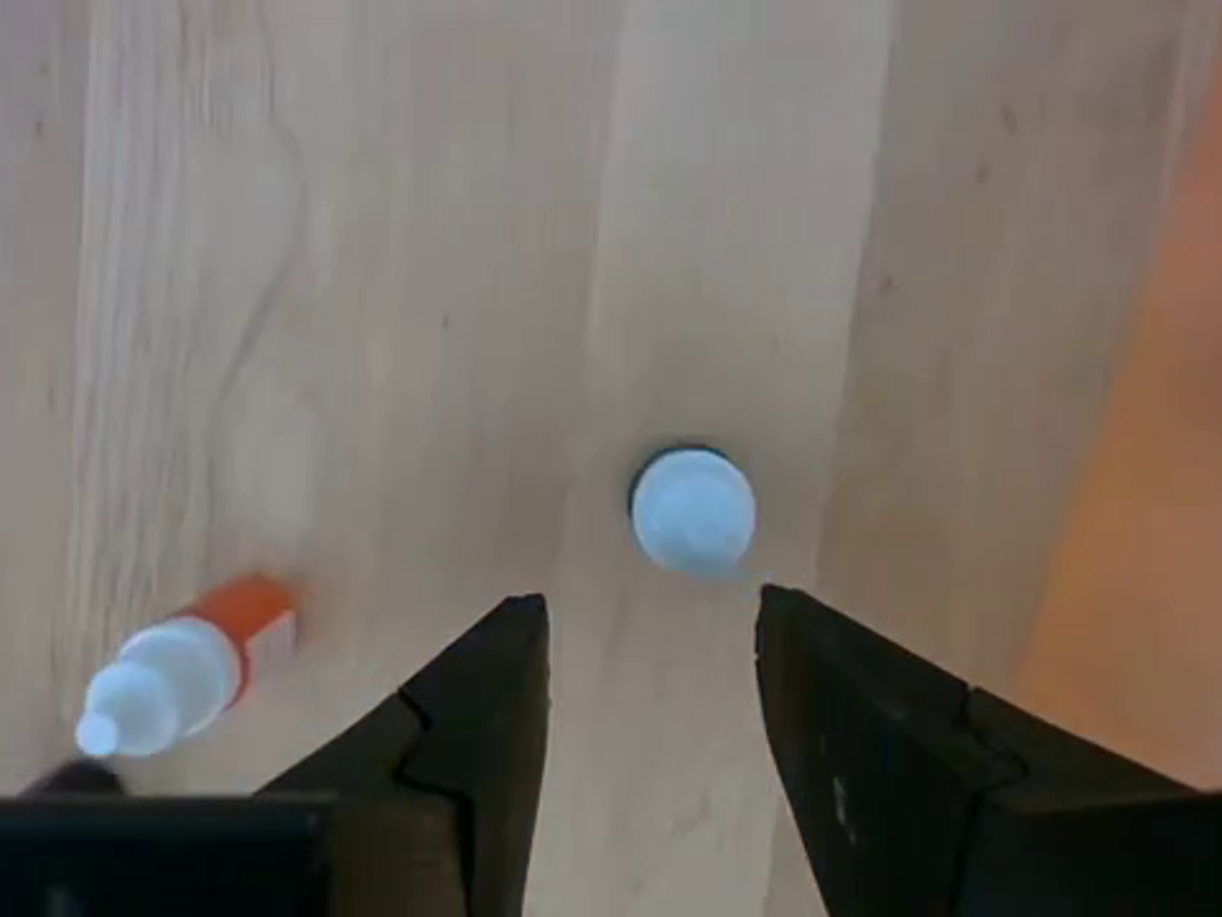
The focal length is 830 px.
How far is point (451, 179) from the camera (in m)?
0.143
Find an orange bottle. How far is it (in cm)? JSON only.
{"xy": [184, 673], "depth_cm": 11.9}
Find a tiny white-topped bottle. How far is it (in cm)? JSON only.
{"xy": [691, 513], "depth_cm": 12.9}
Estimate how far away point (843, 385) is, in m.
0.144
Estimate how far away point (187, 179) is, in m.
0.146
